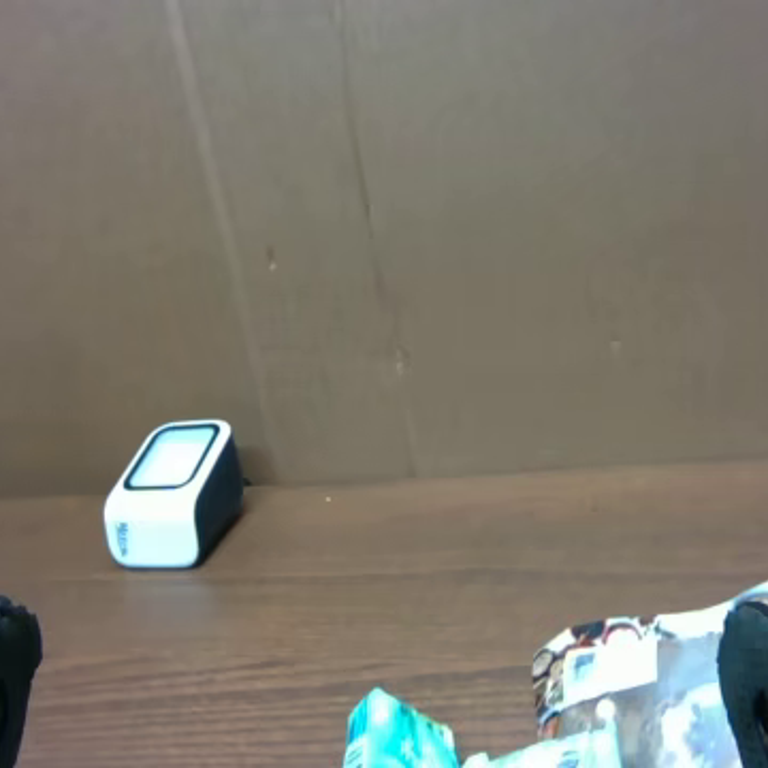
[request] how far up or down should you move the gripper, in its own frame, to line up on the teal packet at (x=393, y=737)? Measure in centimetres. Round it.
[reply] down: 21
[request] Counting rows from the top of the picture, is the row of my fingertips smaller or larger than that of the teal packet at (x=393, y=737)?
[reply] smaller
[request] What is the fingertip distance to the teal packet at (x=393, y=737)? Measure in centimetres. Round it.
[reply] 25
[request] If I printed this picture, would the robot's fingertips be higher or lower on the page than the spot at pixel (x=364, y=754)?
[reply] higher
